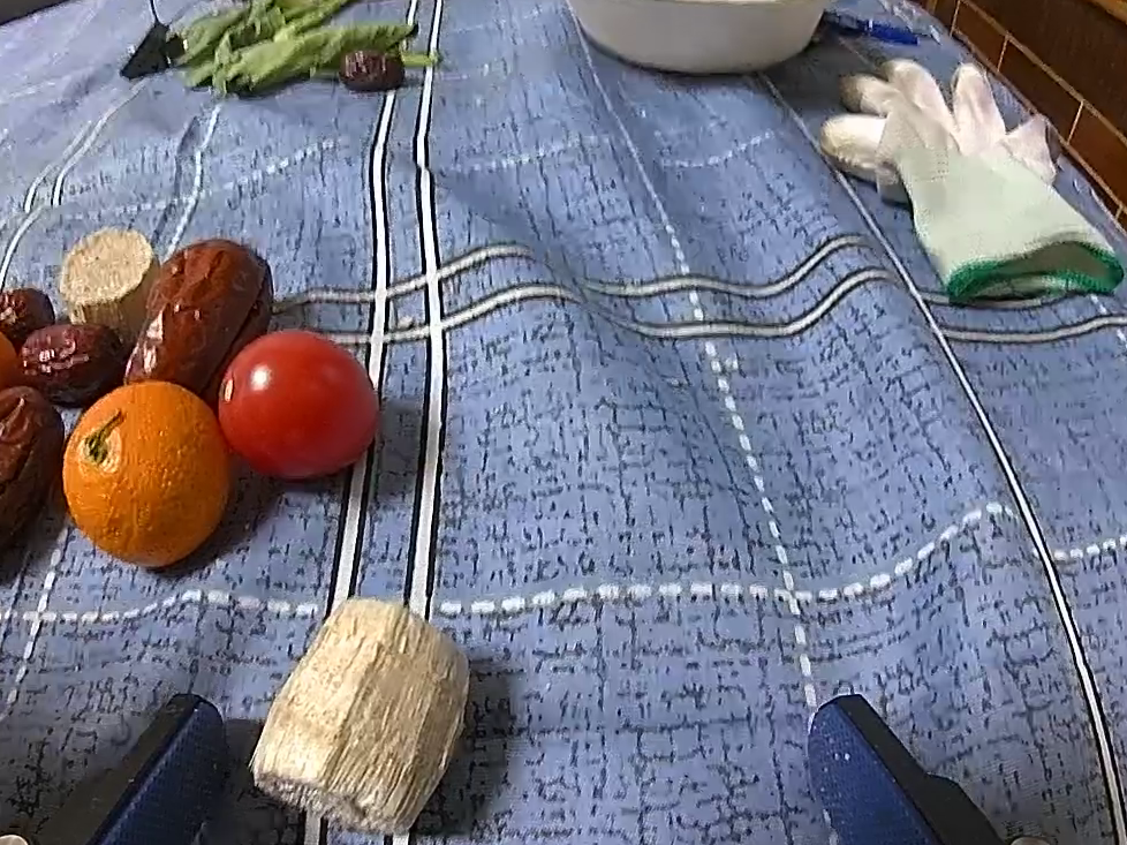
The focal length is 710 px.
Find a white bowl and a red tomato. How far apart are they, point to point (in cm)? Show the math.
White bowl: at (650, 28), depth ≈ 22.8 cm
Red tomato: at (297, 407), depth ≈ 12.1 cm
Gap in the image plane ≈ 19.0 cm
Depth gap = 22.8 - 12.1 = 10.7 cm
Total distance = √(gap in the image plane² + depth gap²) = √(19.0² + 10.7²) = 21.8 cm
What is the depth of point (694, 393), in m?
0.15
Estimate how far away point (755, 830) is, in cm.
9.8
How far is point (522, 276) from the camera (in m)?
0.16
